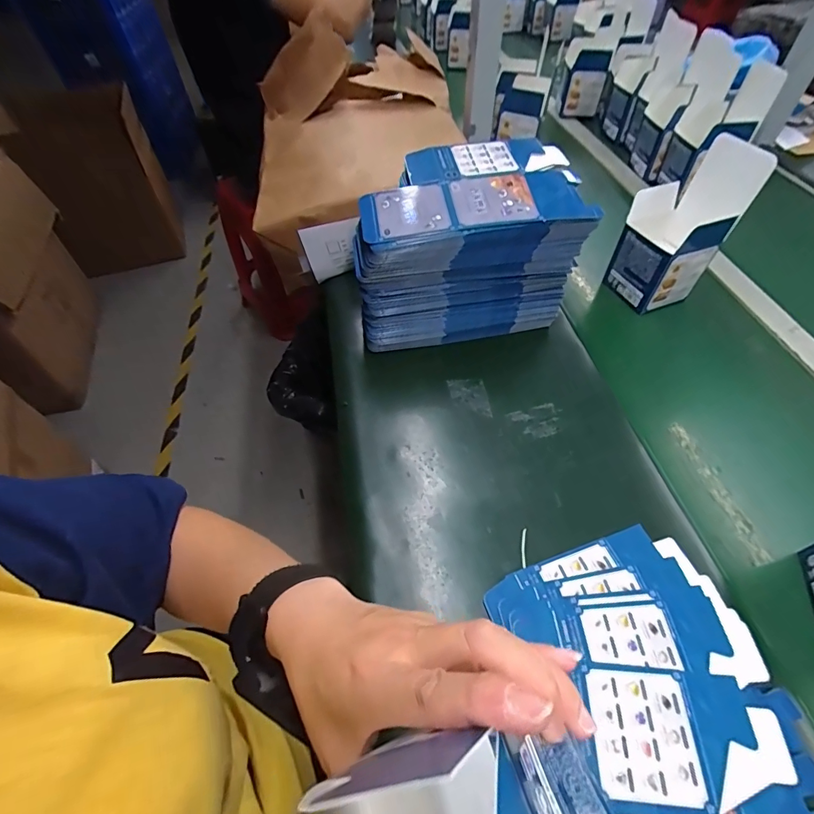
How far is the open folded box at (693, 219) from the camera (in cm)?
53.4
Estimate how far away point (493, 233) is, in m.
0.455
